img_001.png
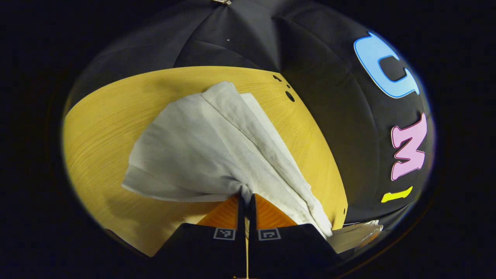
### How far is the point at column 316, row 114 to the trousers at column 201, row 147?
0.531 metres

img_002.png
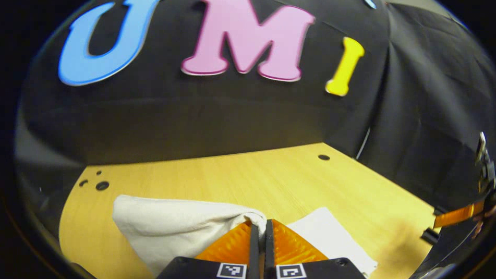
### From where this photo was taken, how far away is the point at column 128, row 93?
0.319 metres

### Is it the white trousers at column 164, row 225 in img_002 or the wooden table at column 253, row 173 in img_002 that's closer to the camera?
the white trousers

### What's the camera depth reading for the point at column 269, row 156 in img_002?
0.618 metres

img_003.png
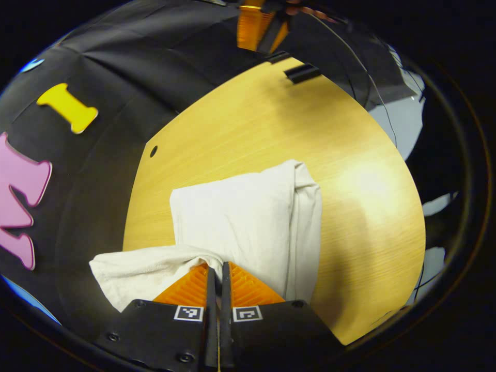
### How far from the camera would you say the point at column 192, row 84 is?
0.587 metres

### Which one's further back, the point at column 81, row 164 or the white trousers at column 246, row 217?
the point at column 81, row 164

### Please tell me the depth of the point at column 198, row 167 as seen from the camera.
0.319 metres

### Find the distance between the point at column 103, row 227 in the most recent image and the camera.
0.329 metres

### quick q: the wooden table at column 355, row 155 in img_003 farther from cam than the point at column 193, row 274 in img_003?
yes

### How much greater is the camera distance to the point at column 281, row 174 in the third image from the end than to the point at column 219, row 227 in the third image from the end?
0.131 metres

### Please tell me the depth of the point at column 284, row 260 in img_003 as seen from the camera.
0.147 metres

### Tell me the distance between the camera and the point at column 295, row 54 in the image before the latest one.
0.397 metres

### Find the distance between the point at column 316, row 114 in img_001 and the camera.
0.491 metres

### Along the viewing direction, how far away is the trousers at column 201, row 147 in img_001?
0.132 metres

